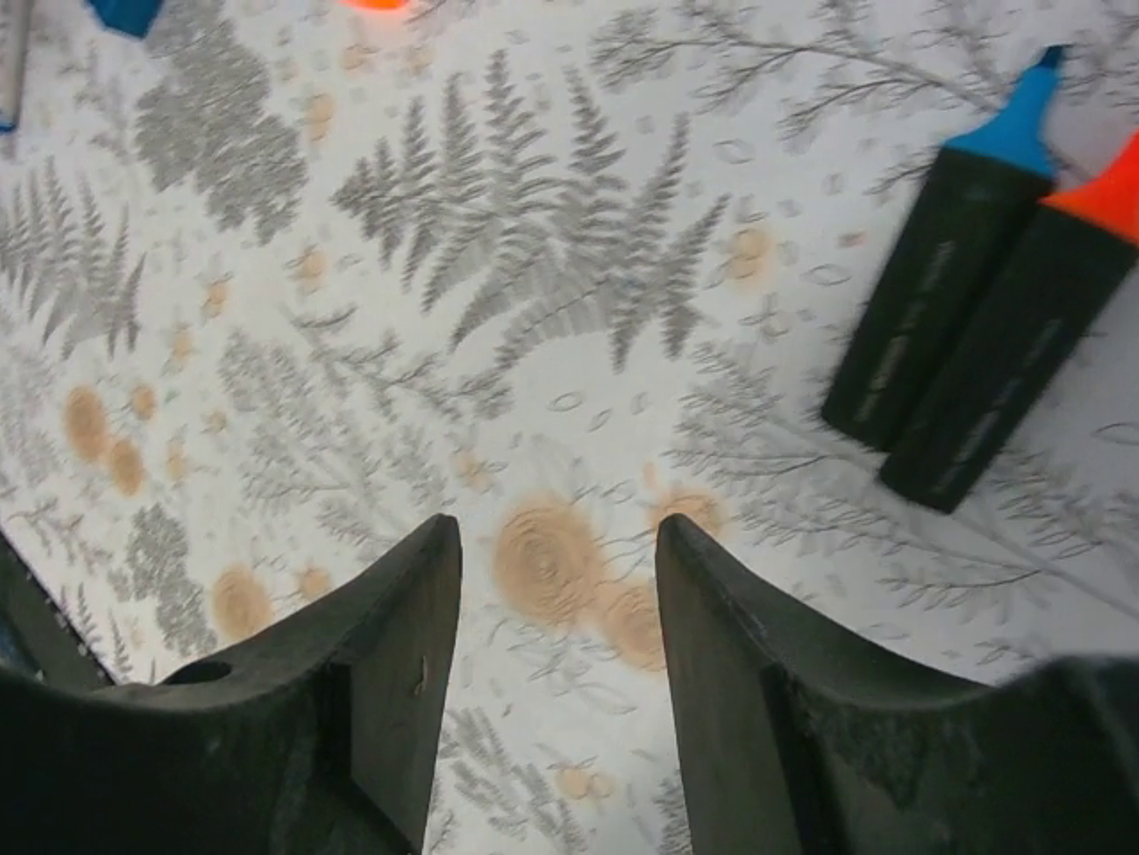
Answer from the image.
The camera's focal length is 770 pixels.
- Before I do anything, I need to know how wide the black highlighter located at [990, 177] is. In m, please.
= 0.023
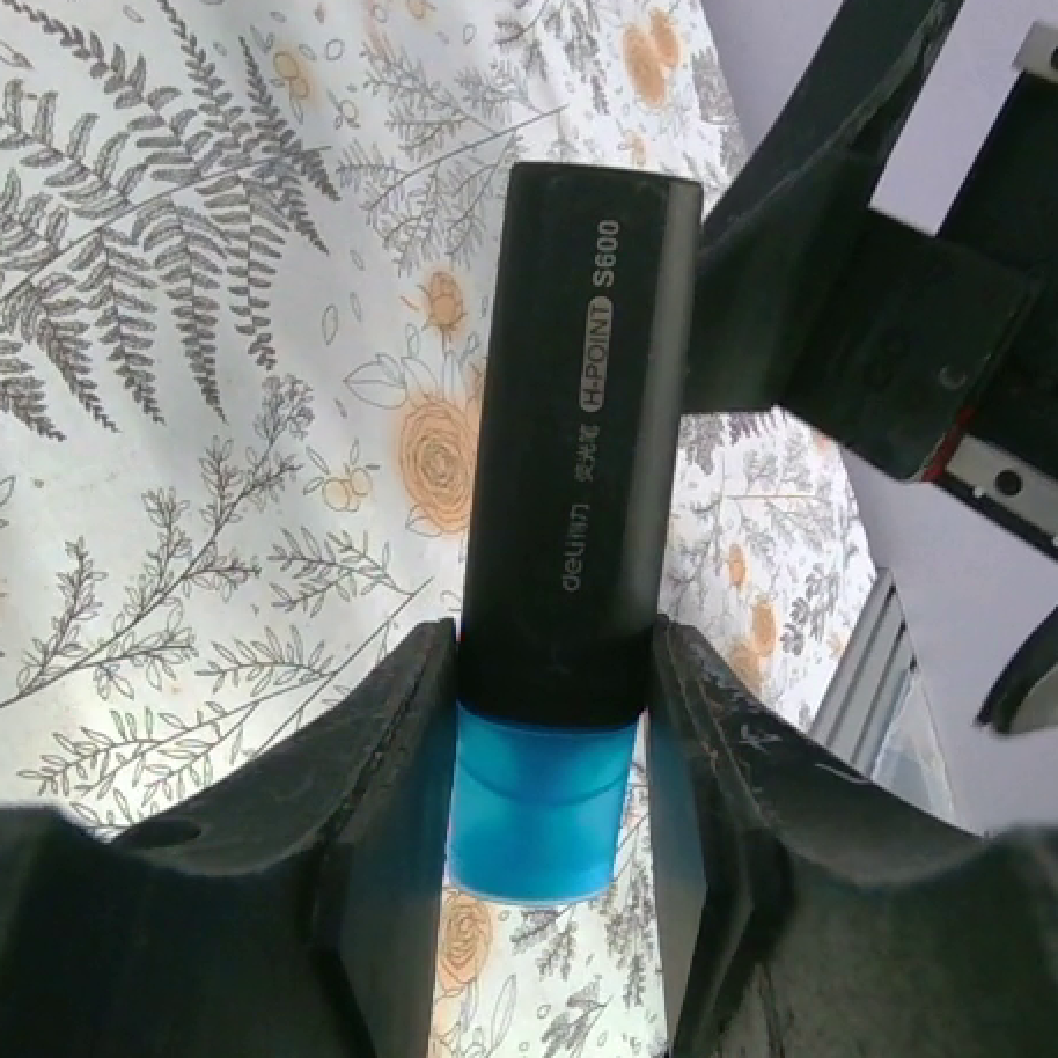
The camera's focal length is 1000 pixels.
- Before I do anything, I need to know how wide the blue-capped marker located at [603, 223] is. In m, please.
= 0.026
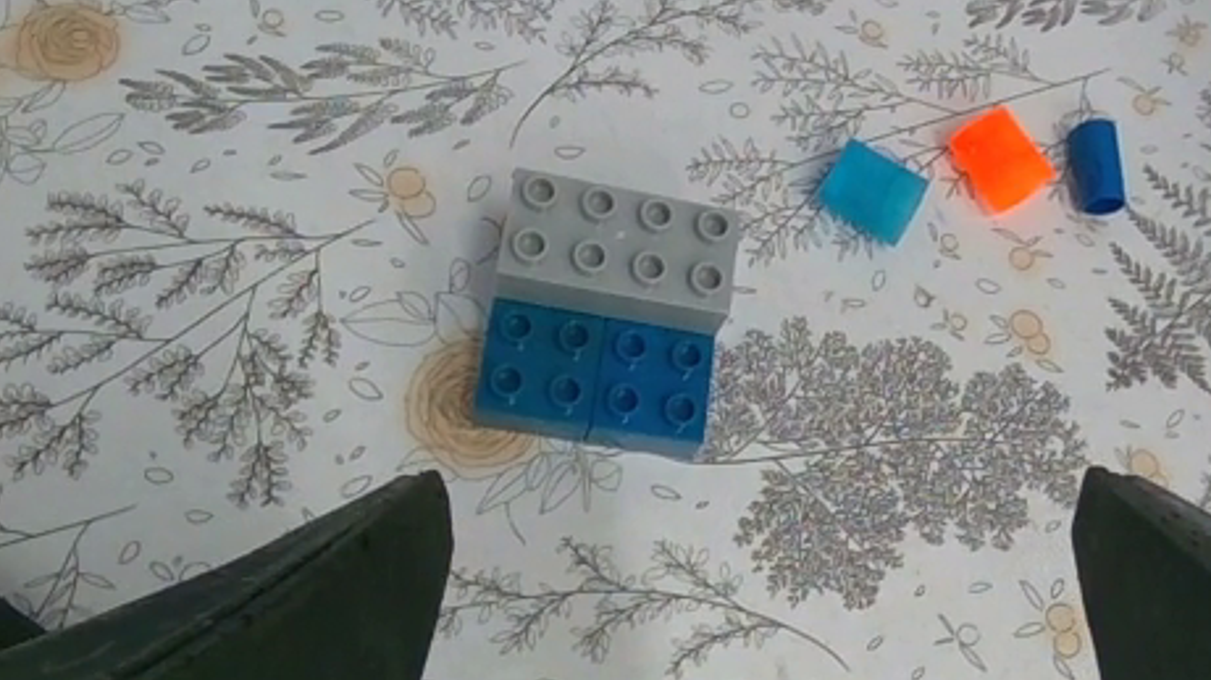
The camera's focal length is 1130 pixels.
- Before I do anything, I need to know how wide the blue-and-grey block located at [616, 253] is. In m, please.
= 0.035
